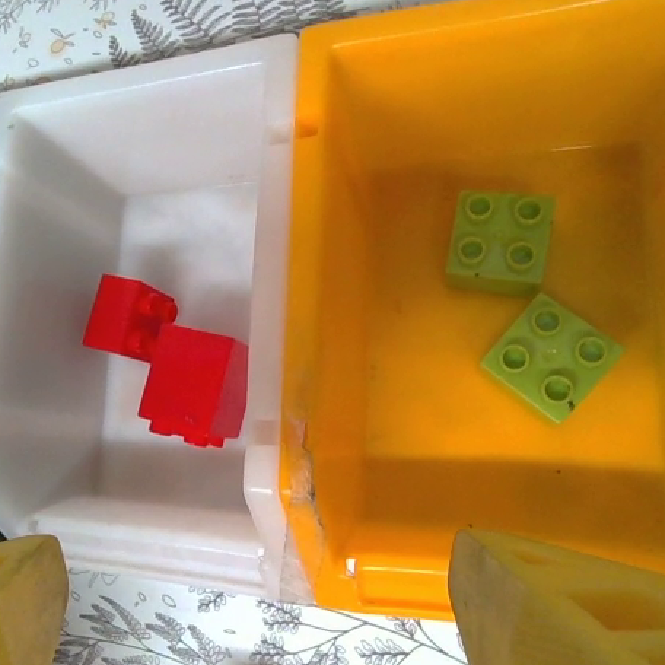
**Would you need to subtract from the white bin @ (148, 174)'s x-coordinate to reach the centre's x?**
No

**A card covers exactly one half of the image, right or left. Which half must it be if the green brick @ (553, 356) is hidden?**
Right

